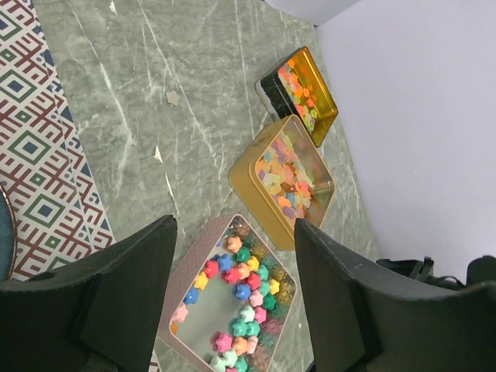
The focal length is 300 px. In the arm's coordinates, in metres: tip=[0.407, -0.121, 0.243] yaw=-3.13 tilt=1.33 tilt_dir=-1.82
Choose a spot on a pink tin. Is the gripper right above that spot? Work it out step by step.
Pink tin: pixel (232, 310)
Where the gripper would land: (79, 256)
Error right in the image ≈ 0.217 m
Error up in the image ≈ -0.056 m
Image right, in the arm's axes = (cos(yaw), sin(yaw)) = (cos(-3.13), sin(-3.13)) = (-1.000, -0.012)
Image up, in the arm's axes = (-sin(yaw), cos(yaw)) = (0.012, -1.000)
Move = error right × image right + error up × image up = 0.217 × (-1.000, -0.012) + (-0.056) × (0.012, -1.000) = (-0.218, 0.053) m
New position = tip + move = (0.407, -0.121) + (-0.218, 0.053) = (0.189, -0.068) m
Distance to move = √((-0.218)² + 0.053²) = 0.224 m
Lined up (within 0.02 m)? 0.224 ≥ 0.02, so no
